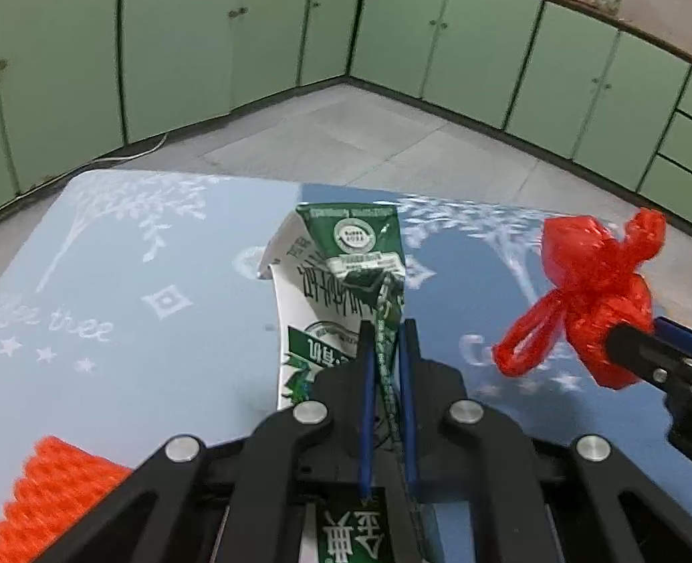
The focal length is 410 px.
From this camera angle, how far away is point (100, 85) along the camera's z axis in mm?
1034

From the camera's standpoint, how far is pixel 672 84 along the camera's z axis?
3.935 ft

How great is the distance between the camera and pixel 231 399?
0.667 ft

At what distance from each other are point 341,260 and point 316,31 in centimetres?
200.9

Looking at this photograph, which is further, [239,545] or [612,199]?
[612,199]

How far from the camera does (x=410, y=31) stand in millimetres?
1798

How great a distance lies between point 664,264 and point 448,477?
1.742 meters

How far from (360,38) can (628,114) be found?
4.786ft

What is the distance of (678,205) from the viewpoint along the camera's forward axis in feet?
4.798

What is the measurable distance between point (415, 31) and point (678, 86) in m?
1.324

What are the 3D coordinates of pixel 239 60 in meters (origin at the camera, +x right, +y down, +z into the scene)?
(-0.450, -0.870, 1.448)

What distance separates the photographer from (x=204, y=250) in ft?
0.911

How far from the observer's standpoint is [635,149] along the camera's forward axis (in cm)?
147.2

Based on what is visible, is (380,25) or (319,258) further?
(380,25)

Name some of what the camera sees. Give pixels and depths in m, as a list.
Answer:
- table (130, 278): 0.248 m
- knotted red plastic bag (597, 290): 0.167 m

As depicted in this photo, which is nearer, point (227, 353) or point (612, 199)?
point (227, 353)

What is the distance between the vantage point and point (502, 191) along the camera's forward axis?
149.2 centimetres

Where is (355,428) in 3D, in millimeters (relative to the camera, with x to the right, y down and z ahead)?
(1, 29, 77)
